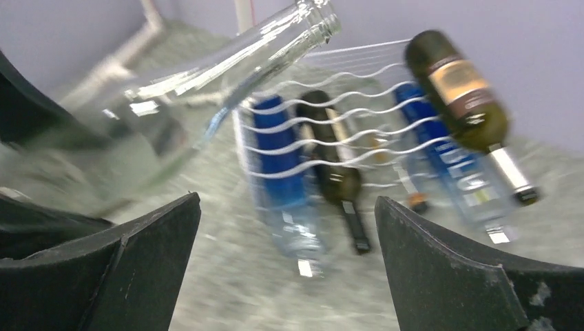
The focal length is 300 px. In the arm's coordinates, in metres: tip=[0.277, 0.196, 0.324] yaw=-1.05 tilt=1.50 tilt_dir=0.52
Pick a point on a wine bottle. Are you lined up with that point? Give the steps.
Wine bottle: pixel (455, 86)
Going straight down, the gripper lands at: (303, 314)
Gap right in the picture ~ 0.212 m
Gap up in the picture ~ 0.247 m
Picture right, in the arm's axes = (cos(yaw), sin(yaw)) = (cos(-1.05), sin(-1.05)) = (0.498, -0.867)
Picture up, in the arm's axes = (-sin(yaw), cos(yaw)) = (0.867, 0.498)
Move = gap right * picture right + gap up * picture up = 0.212 * (0.498, -0.867) + 0.247 * (0.867, 0.498) = (0.320, -0.061) m
New position = tip + move = (0.277, 0.196) + (0.320, -0.061) = (0.597, 0.135) m
Distance to move = sqrt(0.320**2 + (-0.061)**2) = 0.326 m
Lined up (within 0.02 m)? 0.326 >= 0.02, so no
